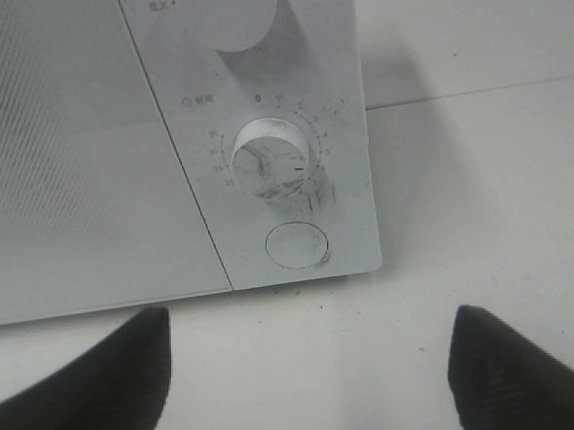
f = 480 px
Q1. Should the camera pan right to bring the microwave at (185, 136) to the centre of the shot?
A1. no

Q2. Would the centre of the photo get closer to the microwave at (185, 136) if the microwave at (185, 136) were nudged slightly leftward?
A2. no

